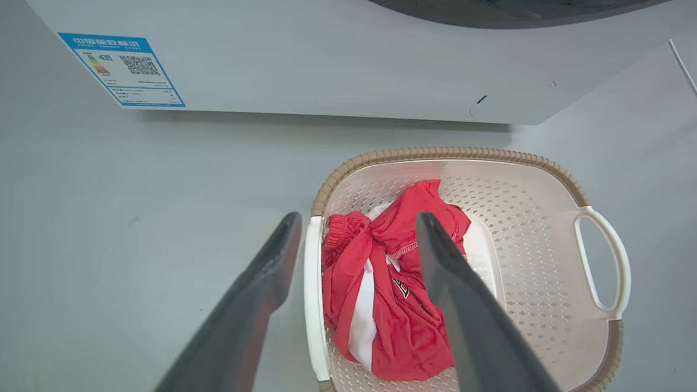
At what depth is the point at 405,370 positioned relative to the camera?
0.950ft

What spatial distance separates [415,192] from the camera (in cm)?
31.8

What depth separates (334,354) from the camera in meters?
0.28

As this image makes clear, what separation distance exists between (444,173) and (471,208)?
11.0 centimetres

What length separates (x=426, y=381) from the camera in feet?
0.97

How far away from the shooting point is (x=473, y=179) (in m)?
0.34

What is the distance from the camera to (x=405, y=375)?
29.0 cm

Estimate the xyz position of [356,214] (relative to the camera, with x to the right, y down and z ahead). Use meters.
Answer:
(0.010, 0.021, 0.325)

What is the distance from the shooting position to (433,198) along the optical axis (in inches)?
12.79

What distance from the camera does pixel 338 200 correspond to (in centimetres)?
29.8

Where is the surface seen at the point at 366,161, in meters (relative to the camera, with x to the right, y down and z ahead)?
(0.017, -0.032, 0.273)

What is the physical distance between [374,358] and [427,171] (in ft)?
0.67

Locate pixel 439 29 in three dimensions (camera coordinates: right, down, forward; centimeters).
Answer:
(8.6, -15.7, 27.6)

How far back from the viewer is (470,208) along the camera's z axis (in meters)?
0.40

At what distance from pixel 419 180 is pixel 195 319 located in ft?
0.97
